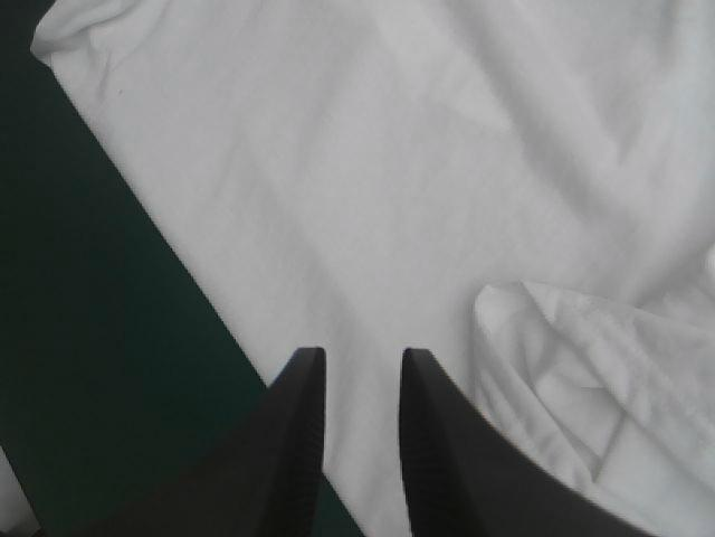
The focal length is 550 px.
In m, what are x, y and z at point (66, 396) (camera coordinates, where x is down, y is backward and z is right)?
(0.094, -0.339, -0.176)

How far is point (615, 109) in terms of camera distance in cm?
23.7

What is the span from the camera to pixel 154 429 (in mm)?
310

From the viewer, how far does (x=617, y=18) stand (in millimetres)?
241

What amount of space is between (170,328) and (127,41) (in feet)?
0.60

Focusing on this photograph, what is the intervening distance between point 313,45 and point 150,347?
0.19 metres

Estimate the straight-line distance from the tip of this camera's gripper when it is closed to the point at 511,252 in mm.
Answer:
144

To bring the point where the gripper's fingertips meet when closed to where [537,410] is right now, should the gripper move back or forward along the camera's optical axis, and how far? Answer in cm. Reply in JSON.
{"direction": "forward", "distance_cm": 10.8}

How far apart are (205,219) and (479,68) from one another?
0.17 metres

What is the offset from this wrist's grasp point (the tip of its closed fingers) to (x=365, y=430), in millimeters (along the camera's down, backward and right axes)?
(56, -139, 3)

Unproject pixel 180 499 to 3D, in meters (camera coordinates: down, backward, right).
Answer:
(0.030, -0.066, -0.021)

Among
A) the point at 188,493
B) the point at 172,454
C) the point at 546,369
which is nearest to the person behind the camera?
the point at 188,493

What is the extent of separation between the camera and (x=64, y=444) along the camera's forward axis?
0.34 metres

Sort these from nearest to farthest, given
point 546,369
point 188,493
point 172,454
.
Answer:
point 188,493, point 546,369, point 172,454

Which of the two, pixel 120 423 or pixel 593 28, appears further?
pixel 120 423

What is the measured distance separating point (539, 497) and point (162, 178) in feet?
0.99

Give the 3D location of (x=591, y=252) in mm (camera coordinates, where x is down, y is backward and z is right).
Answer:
(4, -234, 99)

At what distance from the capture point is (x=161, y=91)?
33.6 cm

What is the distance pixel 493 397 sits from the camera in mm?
237

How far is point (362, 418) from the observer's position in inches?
10.34

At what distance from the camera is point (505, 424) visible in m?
0.23

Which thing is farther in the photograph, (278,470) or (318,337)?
(318,337)

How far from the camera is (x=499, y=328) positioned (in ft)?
0.79

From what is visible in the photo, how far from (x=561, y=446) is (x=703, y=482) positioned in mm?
51

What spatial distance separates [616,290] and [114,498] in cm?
28.7

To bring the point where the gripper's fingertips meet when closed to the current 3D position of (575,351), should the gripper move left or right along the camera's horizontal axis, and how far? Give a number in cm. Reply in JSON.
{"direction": "right", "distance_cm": 9.0}

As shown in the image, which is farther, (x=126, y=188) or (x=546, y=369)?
(x=126, y=188)
